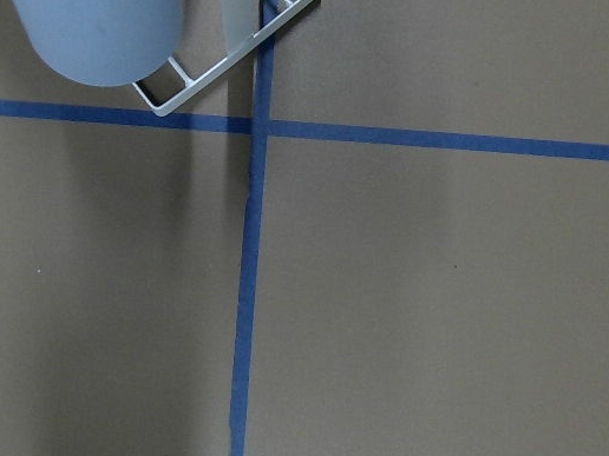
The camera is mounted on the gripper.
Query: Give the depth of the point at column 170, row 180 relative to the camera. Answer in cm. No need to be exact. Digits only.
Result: 33
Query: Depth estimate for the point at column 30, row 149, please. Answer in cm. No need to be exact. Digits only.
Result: 33
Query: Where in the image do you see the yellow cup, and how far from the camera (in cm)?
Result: no yellow cup in view
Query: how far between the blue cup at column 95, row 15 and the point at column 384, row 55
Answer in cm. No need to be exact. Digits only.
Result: 19
